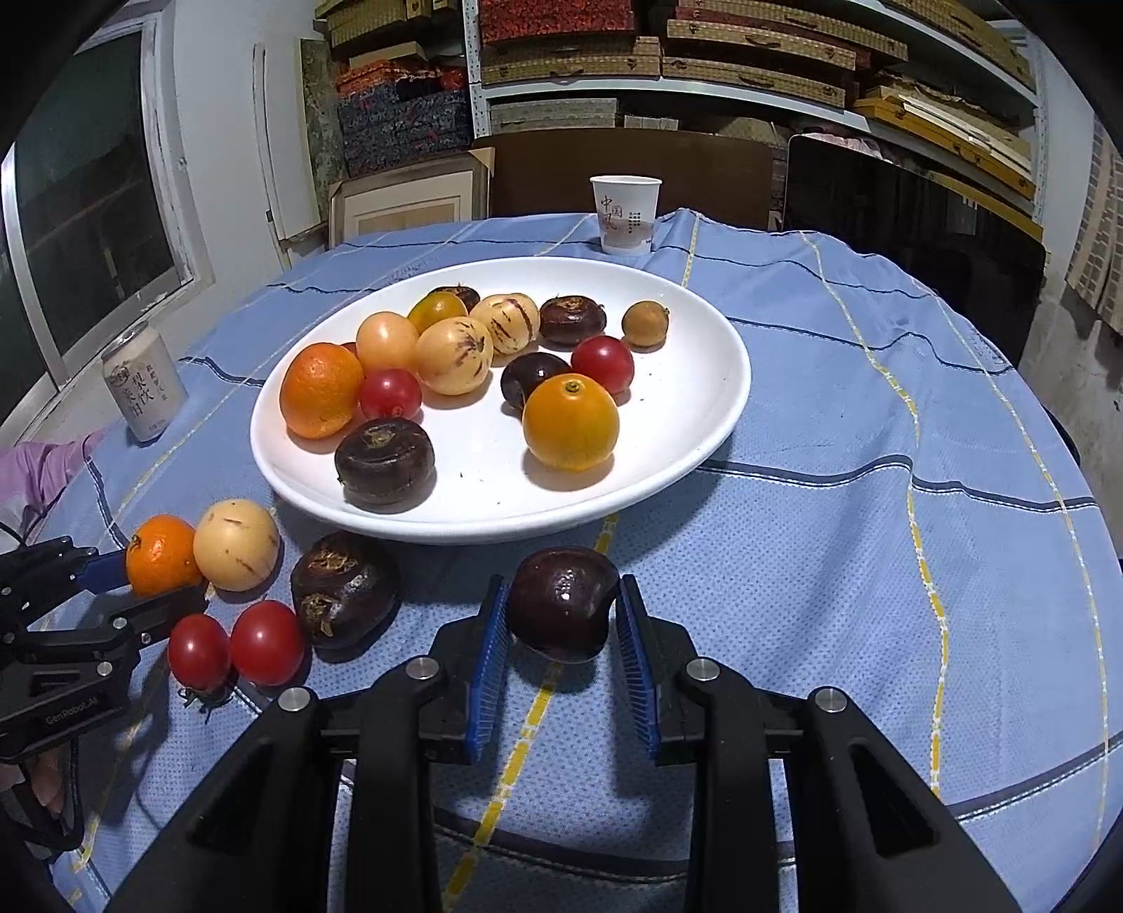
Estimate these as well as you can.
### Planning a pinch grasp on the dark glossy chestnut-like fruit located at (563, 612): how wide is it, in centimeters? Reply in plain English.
Width-wise, the dark glossy chestnut-like fruit located at (563, 612) comes in at 2.8cm.

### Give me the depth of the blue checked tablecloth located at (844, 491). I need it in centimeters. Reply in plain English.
From the viewpoint of this photo, the blue checked tablecloth located at (844, 491) is 16.5cm away.

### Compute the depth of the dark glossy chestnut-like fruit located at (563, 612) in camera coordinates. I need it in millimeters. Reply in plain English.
From the viewpoint of this photo, the dark glossy chestnut-like fruit located at (563, 612) is 107mm away.

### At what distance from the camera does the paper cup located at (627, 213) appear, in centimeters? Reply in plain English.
The paper cup located at (627, 213) has a depth from the camera of 36.7cm.

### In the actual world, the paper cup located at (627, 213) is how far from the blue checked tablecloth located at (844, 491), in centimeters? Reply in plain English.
The paper cup located at (627, 213) and the blue checked tablecloth located at (844, 491) sit about 34.2cm from each other.

